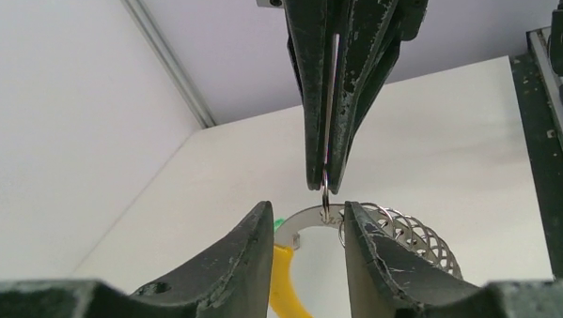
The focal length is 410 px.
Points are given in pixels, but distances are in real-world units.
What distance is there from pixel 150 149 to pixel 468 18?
67.1 cm

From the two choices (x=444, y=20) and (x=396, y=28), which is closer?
(x=396, y=28)

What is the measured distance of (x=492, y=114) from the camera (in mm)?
542

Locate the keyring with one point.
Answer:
(285, 284)

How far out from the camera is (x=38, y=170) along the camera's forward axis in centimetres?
67.7

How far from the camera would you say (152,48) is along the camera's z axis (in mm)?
923

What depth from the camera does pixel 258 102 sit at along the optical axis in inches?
37.35

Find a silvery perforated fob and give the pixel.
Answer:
[406,232]

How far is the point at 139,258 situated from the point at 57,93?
324 millimetres

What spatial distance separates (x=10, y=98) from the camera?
660mm

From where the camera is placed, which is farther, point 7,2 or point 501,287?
point 7,2

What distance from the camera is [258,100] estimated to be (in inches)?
37.25

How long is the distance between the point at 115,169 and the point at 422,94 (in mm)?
584

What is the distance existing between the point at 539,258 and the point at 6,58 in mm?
773

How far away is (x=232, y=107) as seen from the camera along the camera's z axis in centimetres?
98.1

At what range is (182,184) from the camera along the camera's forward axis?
786 millimetres

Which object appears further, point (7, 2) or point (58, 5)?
point (58, 5)

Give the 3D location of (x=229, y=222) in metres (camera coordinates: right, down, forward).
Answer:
(-0.076, 0.095, 0.611)

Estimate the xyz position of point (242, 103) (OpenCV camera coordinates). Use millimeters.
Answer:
(-91, -130, 967)
